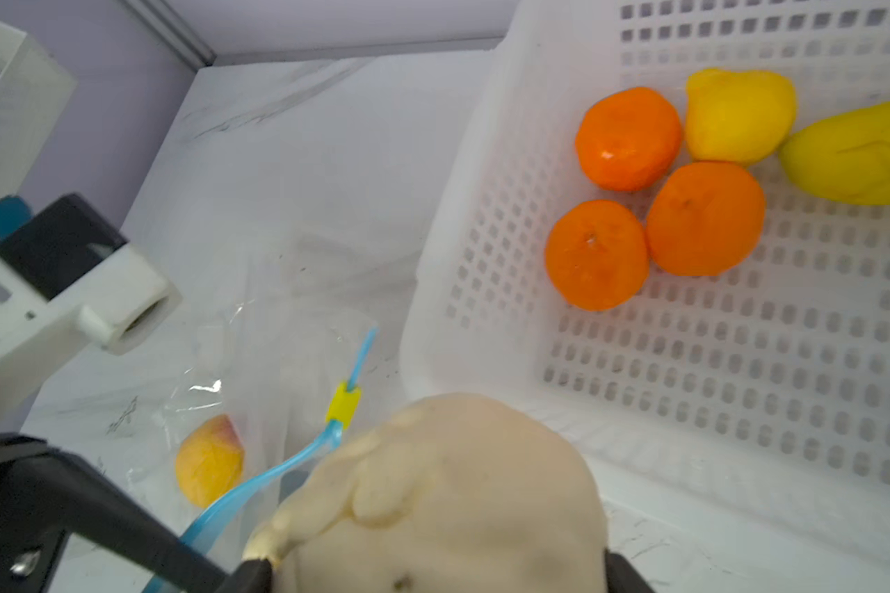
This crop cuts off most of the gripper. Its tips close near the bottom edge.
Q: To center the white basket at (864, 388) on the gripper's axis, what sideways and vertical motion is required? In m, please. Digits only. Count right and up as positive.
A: [0.217, -0.047]
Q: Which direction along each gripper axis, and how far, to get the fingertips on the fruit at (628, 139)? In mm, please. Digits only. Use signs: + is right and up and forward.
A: [121, 49, 225]
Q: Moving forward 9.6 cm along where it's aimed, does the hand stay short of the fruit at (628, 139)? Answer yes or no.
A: Yes
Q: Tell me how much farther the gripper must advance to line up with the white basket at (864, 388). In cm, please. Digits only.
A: 12.6
